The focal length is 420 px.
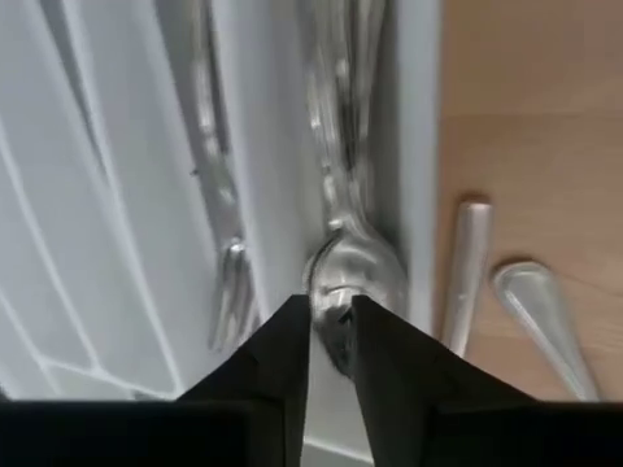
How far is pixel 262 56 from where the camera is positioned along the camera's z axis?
0.143 meters

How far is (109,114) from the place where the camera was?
177 mm

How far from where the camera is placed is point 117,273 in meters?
0.240

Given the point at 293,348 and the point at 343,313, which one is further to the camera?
the point at 343,313

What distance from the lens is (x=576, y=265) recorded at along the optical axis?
0.510 ft

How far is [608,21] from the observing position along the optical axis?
118 millimetres

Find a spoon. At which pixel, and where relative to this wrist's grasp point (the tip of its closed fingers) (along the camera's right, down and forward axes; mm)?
[352, 265], offset (9, -8, 54)

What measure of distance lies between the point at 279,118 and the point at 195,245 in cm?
8.6

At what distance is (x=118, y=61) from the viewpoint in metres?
0.170

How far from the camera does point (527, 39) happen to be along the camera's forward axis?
12.6 cm

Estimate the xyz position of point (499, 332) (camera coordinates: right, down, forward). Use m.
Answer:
(0.080, 0.043, 0.182)

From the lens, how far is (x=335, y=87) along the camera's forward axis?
14.7cm

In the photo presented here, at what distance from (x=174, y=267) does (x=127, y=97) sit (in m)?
0.082

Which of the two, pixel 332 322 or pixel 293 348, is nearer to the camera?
pixel 293 348

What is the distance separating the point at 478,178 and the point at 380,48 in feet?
0.186

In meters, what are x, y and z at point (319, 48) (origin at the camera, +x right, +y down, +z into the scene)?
(0.003, -0.062, 0.142)

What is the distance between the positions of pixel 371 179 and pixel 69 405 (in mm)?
139

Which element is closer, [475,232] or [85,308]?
[475,232]
